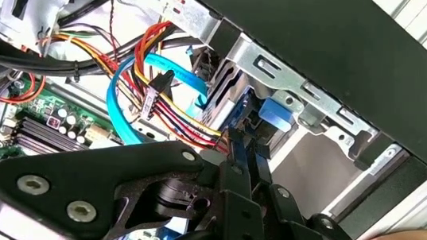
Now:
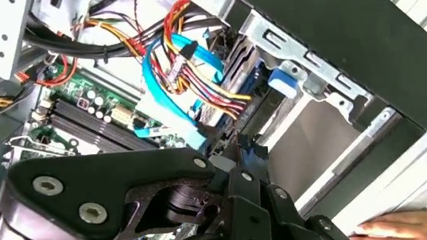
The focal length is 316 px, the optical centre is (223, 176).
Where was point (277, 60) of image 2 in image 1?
[269, 90]
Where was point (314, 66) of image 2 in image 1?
[312, 98]
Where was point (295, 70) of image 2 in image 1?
[290, 100]
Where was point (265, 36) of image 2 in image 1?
[257, 64]
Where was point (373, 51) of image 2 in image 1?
[380, 83]
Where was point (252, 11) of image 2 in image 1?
[241, 34]
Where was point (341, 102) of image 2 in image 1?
[341, 137]
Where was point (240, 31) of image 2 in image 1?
[227, 57]
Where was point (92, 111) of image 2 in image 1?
[64, 131]
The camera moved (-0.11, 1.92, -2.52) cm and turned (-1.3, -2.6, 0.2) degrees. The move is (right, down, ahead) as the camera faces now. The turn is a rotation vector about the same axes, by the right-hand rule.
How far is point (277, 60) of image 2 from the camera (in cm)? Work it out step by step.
Same point in image 1: (269, 90)
Lens distortion: small
Without the rotation = (269, 90) rotated by (1.3, 2.6, -0.2) degrees = (284, 81)
Parallax in y = 81 - 60 = 21 px
Pixels from centre = 81 - 176 = -95 px
Depth = (focal length × move down - pixels from centre × move ahead) / parallax = (316 × 1.92 - (-95) × (-2.52)) / 21 = (606.72 - 239.4) / 21 = 367.32 / 21 = 17.5 cm
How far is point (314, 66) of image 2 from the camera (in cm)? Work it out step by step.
Same point in image 1: (312, 98)
Lens distortion: small
Without the rotation = (312, 98) rotated by (1.3, 2.6, -0.2) degrees = (328, 89)
Parallax in y = 89 - 66 = 23 px
Pixels from centre = 89 - 176 = -87 px
Depth = (focal length × move down - pixels from centre × move ahead) / parallax = (316 × 1.92 - (-87) × (-2.52)) / 23 = (606.72 - 219.24) / 23 = 387.48 / 23 = 16.8 cm
